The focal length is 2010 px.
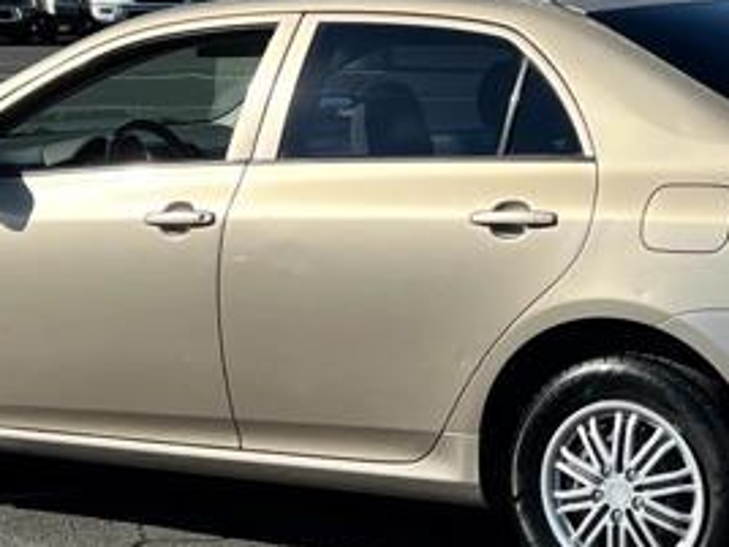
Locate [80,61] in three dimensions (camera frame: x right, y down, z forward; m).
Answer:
(-0.84, -0.63, 6.01)

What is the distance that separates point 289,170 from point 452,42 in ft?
1.87

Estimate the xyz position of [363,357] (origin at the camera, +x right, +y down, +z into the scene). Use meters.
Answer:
(0.00, 0.22, 5.37)

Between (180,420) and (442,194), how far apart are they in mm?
1041

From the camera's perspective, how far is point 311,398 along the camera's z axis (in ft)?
18.0

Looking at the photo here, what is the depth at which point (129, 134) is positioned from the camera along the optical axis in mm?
6010

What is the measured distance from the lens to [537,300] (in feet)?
16.7

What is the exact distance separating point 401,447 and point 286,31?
1238 millimetres

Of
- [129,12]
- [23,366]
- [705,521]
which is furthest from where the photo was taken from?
[129,12]

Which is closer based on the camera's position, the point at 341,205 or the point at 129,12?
the point at 341,205

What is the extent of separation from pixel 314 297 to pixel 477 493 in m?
0.68

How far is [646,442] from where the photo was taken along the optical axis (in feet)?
16.6

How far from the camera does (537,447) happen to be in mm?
5190

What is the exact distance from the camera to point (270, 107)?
5669 mm

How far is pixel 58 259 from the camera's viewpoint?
19.1 feet

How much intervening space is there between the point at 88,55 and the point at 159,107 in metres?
0.27

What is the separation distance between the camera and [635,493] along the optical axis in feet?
16.6

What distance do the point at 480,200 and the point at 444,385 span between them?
1.62 ft

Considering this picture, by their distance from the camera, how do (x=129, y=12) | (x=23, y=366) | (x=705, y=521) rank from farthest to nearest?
(x=129, y=12) > (x=23, y=366) > (x=705, y=521)

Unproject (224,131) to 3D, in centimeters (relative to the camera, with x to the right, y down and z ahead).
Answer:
(-40, -40, 576)

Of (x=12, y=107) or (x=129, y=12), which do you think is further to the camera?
(x=129, y=12)

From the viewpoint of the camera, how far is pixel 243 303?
552 cm
